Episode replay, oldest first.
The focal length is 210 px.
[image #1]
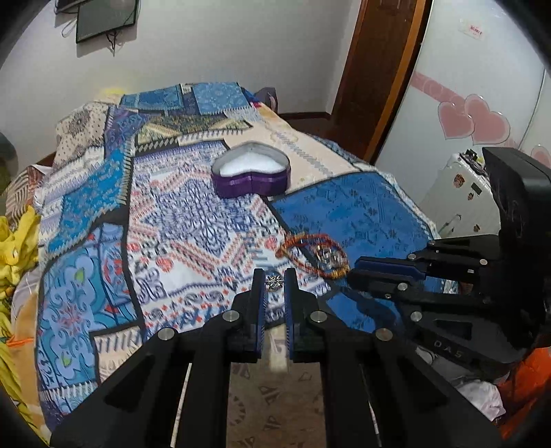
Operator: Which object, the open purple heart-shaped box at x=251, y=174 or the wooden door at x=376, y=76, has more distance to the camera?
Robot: The wooden door.
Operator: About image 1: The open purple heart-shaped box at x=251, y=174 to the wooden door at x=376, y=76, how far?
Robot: 6.4 feet.
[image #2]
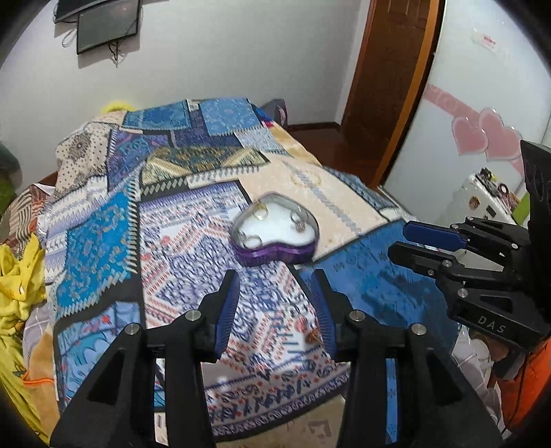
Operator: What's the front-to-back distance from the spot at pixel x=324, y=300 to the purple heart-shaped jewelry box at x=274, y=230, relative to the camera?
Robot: 0.5 feet.
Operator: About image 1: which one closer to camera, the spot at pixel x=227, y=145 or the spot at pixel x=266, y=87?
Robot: The spot at pixel x=227, y=145.
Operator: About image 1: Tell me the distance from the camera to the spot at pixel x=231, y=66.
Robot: 4.1 feet.
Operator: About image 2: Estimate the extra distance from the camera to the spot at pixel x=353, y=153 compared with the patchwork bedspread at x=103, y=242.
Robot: 5.4 feet.
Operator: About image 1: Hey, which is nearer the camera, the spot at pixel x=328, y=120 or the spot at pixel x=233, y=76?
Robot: The spot at pixel x=233, y=76.
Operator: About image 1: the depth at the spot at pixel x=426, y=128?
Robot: 2.8 feet.
